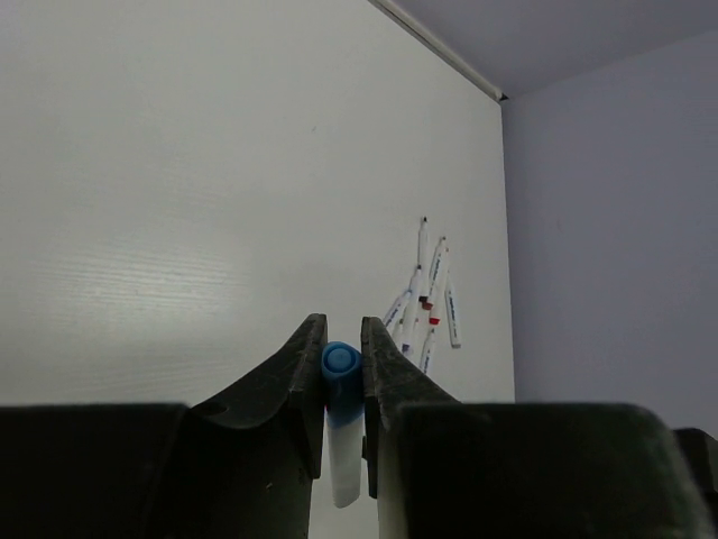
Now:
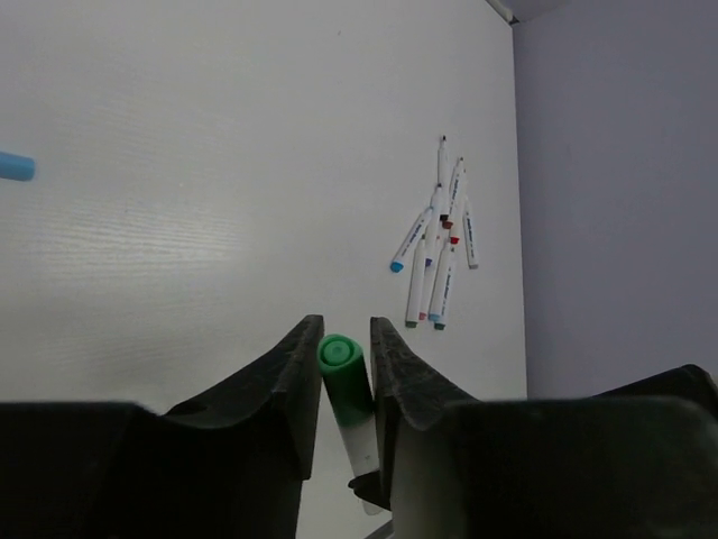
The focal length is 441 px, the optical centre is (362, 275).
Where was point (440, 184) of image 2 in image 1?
[420, 266]
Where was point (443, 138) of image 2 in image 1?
[424, 219]
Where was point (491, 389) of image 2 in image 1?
hidden
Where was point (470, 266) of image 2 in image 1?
[453, 346]
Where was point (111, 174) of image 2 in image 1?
[61, 288]
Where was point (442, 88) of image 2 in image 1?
[424, 170]
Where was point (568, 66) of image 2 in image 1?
[555, 144]
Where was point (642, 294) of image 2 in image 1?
[633, 375]
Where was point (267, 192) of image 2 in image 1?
[229, 291]
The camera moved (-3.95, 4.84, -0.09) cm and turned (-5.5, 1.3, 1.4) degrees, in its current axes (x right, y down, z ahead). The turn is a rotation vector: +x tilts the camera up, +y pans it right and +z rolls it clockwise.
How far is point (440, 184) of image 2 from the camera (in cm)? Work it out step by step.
Same point in image 1: (420, 266)
Lens distortion: small
With the camera's turn undone = (420, 266) rotated by (5.5, -1.3, -1.4) degrees = (409, 222)
Shift in y = 222 − 184 = 38 px
Pixels from centre = 222 − 275 = -53 px
Depth = (focal length × move down − pixels from centre × move ahead) / shift = (441 × 4.84 − (-53) × (-0.09)) / 38 = (2134.44 − 4.77) / 38 = 2129.67 / 38 = 56.0 cm
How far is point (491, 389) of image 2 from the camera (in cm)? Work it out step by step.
Same point in image 1: hidden, so can't triangulate
Depth ≈ 65.9 cm
